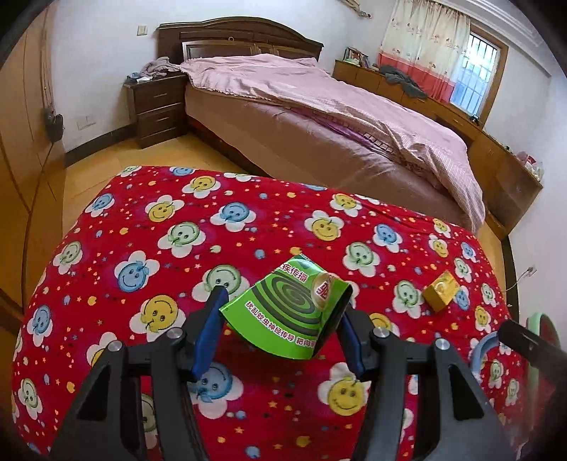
(1) Determine whether the point at (438, 107) is positioned farther from the camera than the point at (134, 164).
Solution: yes
(2) Of the point at (256, 372) and the point at (175, 348), which is a longer way from the camera?
Solution: the point at (256, 372)
(3) camera-to-point at (223, 53) minus camera-to-point at (340, 314)?
Solution: 128.8cm
(4) Estimate, in the real 3D scene, the distance from the point at (256, 372) to the point at (438, 107).
Solution: 315.7cm
(5) Between the point at (223, 53) and the point at (134, 164), how far is it?
Solution: 123.4cm
(6) Distance of the point at (183, 78) from the lens?
Solution: 112.7cm
(7) How much is the distance from the point at (175, 348) to the point at (340, 314)?
Solution: 7.0cm
